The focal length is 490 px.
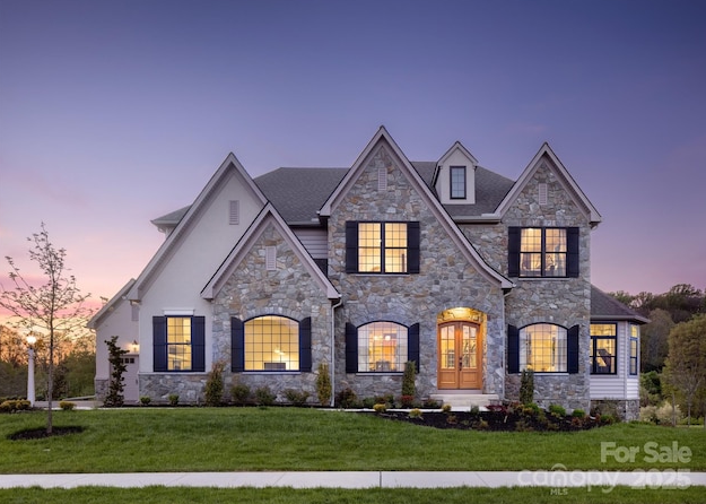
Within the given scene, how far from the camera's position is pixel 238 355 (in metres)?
16.3

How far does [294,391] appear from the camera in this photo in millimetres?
15903

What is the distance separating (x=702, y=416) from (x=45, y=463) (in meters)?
38.8

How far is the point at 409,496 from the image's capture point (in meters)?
7.09

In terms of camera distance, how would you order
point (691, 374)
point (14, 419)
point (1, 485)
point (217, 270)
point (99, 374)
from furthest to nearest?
1. point (691, 374)
2. point (99, 374)
3. point (217, 270)
4. point (14, 419)
5. point (1, 485)

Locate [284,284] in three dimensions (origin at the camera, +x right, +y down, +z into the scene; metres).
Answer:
(-2.28, 1.07, 16.35)

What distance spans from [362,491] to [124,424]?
23.5 feet

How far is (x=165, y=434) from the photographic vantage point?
11.1 m

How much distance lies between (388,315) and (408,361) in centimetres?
168

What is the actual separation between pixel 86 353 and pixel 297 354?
19.6 meters

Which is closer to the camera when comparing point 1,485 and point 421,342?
point 1,485

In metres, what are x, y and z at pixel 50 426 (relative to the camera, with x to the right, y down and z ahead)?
(-6.98, 4.02, 11.40)

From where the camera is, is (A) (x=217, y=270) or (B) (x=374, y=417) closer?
(B) (x=374, y=417)

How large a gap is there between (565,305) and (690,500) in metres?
11.6

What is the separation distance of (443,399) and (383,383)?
2.06 metres

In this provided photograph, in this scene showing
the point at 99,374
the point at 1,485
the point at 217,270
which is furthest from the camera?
the point at 99,374

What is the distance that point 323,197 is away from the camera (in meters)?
20.1

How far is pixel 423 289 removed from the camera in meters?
17.2

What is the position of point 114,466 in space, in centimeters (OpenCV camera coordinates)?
(-439, 394, 911)

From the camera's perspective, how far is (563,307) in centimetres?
1807

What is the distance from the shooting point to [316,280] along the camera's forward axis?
1623 cm

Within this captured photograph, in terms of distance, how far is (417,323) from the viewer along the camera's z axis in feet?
55.9

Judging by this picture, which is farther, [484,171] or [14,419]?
[484,171]
